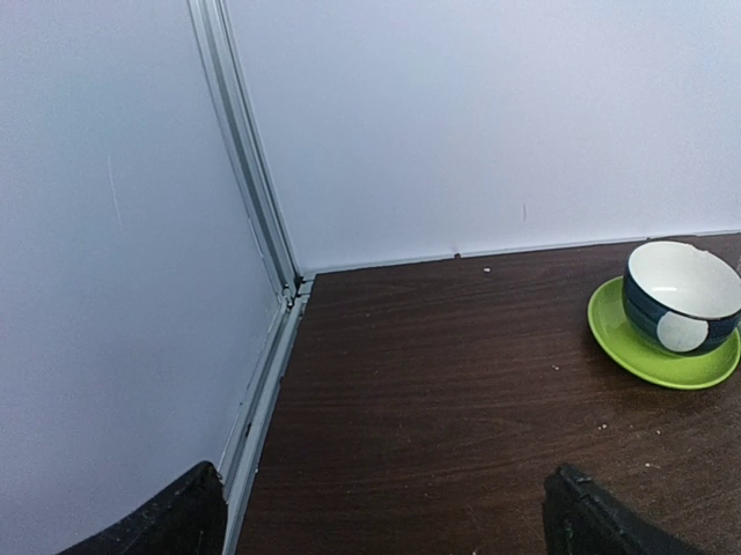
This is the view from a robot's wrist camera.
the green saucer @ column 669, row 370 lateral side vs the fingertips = right
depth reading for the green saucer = 251 mm
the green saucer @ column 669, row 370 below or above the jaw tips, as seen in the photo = above
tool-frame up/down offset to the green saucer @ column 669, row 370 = down by 77 mm
